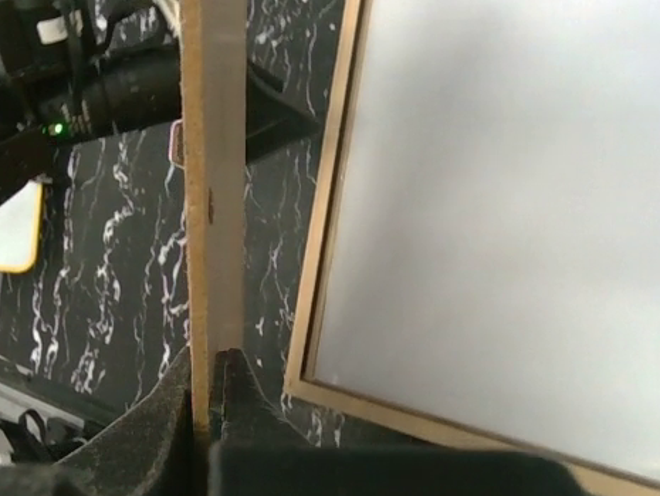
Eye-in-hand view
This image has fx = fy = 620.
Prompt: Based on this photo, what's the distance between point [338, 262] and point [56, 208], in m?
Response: 0.45 m

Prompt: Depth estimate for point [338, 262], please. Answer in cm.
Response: 54 cm

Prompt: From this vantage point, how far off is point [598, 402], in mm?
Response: 422 mm

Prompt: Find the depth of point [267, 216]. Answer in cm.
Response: 59 cm

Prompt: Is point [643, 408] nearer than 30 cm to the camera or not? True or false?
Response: False

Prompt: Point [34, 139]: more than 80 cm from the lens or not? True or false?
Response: False

